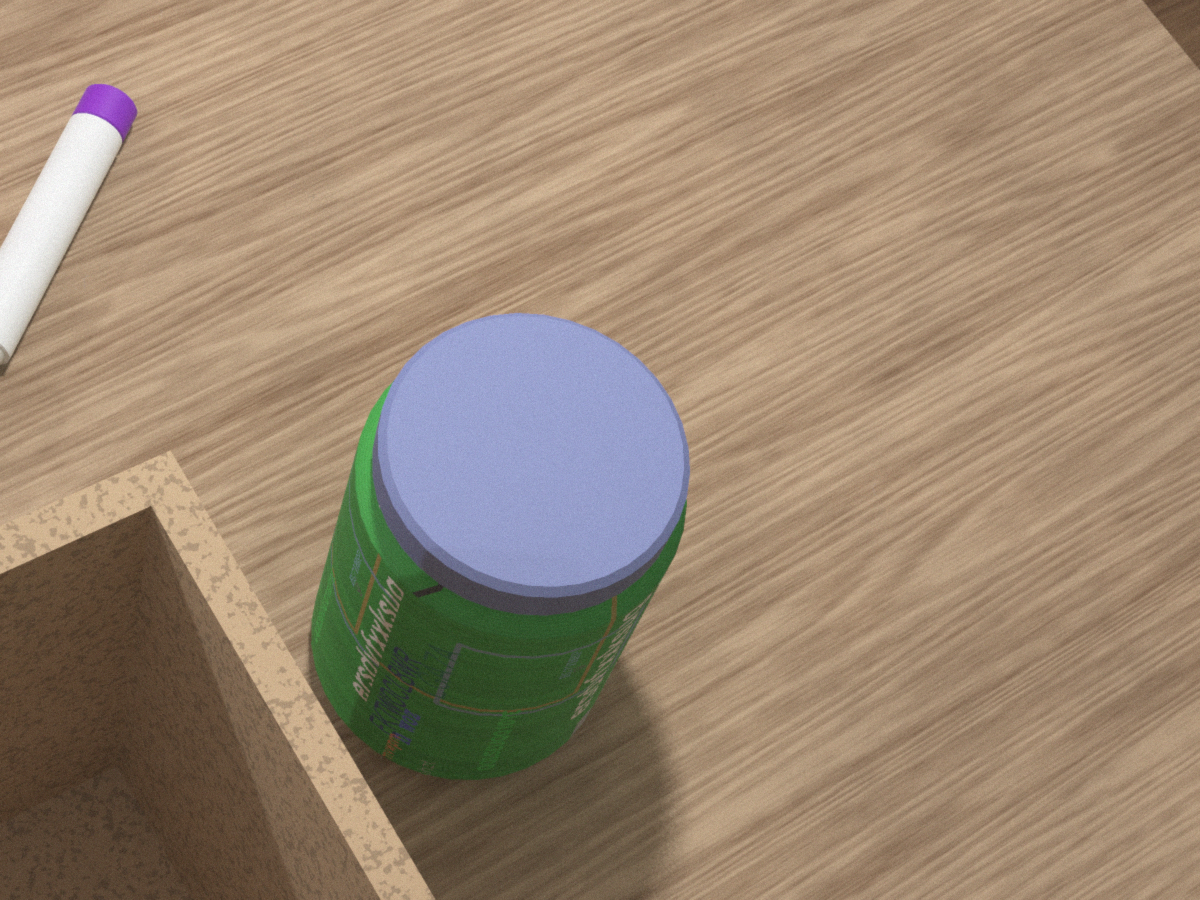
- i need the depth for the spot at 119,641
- Around 66.0 cm.
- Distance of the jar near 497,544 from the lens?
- Around 65.6 cm.
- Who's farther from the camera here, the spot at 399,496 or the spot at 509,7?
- The spot at 509,7.
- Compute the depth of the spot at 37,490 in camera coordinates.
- Around 77.8 cm.
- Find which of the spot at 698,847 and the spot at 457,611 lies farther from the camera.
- The spot at 698,847.
